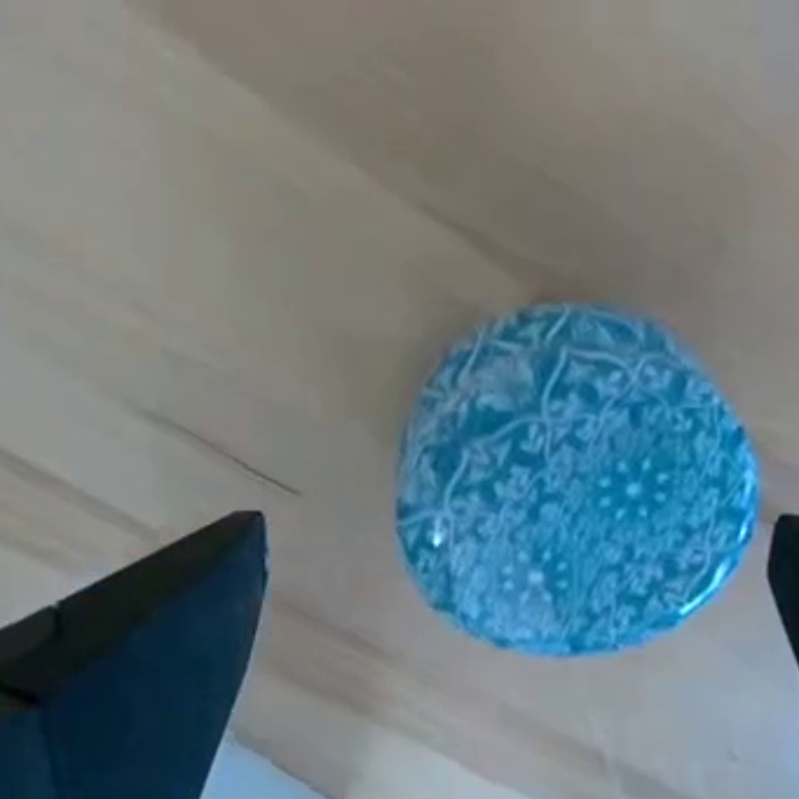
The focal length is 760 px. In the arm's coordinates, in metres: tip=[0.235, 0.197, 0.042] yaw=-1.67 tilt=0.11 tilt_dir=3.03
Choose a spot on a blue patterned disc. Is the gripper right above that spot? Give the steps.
Blue patterned disc: at (577, 483)
Where the gripper would land: (524, 501)
Error right in the picture ≈ 0.009 m
Error up in the picture ≈ 0.004 m
Picture right, in the arm's axes = (cos(yaw), sin(yaw)) = (cos(-1.67), sin(-1.67)) = (-0.099, -0.995)
Picture up, in the arm's axes = (-sin(yaw), cos(yaw)) = (0.995, -0.099)
Move = error right · picture right + error up · picture up = 0.009 · (-0.099, -0.995) + 0.004 · (0.995, -0.099) = (0.003, -0.009) m
Target = tip + move = (0.235, 0.197) + (0.003, -0.009) = (0.238, 0.188) m
Length of the move = √(0.003² + (-0.009)²) = 0.009 m
Lined up (within 0.02 m)? 0.009 < 0.02, so yes
